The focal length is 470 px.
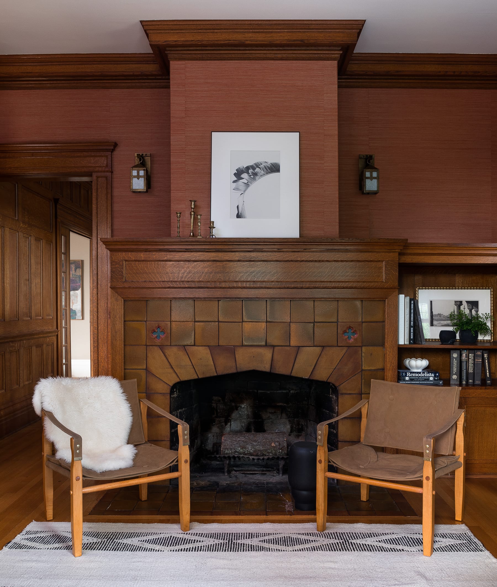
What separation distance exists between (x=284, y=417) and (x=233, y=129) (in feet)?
6.92

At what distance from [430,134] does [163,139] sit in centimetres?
207

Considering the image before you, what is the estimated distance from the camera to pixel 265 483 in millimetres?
3152

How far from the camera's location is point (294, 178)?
3.22m

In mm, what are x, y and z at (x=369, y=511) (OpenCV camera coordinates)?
(693, 1256, 2711)

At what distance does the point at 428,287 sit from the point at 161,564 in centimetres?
266

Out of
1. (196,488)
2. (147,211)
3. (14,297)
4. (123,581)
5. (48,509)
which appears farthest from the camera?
(14,297)

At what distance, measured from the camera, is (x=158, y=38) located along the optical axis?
3100mm

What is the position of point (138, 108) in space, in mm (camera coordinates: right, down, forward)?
(-853, -1436, 3646)

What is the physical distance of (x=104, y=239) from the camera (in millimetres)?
3016

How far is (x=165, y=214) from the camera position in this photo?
11.8 ft

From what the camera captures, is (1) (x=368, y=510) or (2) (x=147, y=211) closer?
(1) (x=368, y=510)

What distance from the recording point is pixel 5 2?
2.84 m

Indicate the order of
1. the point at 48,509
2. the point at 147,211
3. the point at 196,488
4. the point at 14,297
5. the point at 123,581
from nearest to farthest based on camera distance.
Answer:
the point at 123,581, the point at 48,509, the point at 196,488, the point at 147,211, the point at 14,297

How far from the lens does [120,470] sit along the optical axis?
7.77 feet

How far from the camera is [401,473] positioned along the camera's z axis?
2.36 meters

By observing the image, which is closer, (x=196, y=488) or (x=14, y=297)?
(x=196, y=488)

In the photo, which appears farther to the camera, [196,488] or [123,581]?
[196,488]

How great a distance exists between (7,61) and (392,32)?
2.76 metres

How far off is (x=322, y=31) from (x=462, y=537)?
3106 millimetres

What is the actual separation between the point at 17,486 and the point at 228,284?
191cm

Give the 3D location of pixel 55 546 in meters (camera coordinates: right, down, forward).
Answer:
(-0.95, 1.24, 2.31)

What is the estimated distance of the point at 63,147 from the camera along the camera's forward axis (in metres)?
3.61
